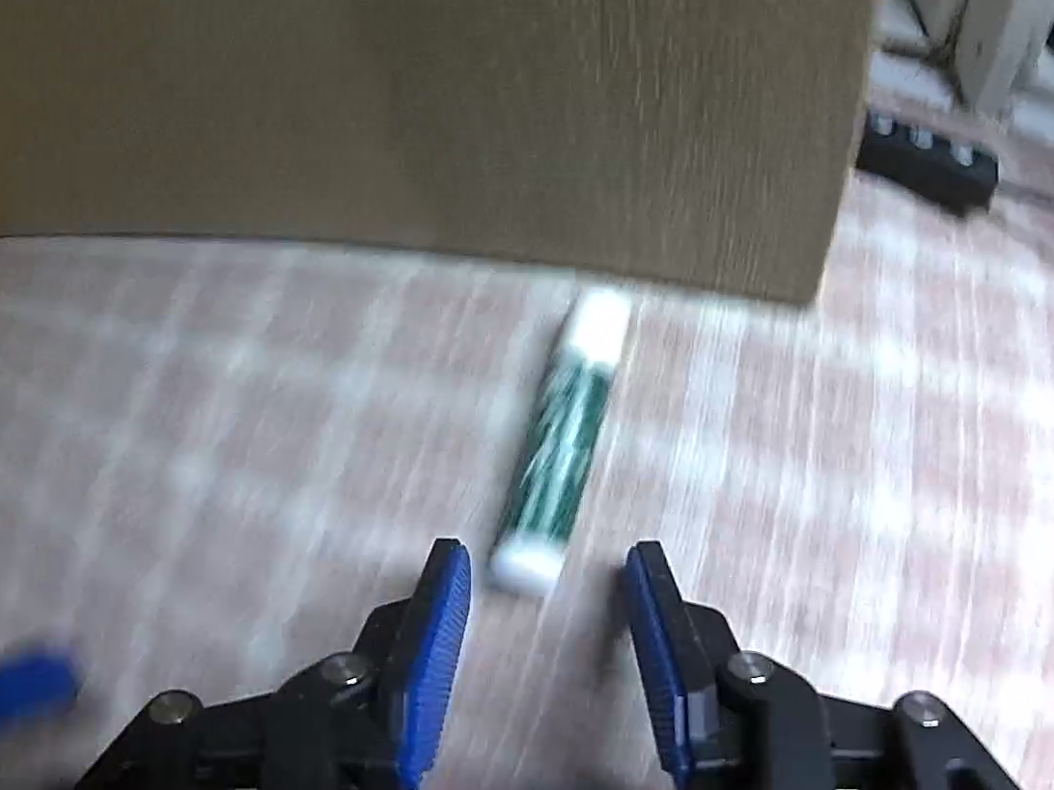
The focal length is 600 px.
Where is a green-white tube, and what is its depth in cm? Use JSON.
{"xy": [565, 444], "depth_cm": 12.5}
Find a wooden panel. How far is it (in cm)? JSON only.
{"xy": [390, 11], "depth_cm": 9.4}
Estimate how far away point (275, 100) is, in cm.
12.1
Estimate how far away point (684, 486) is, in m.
0.131
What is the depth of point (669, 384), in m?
0.140
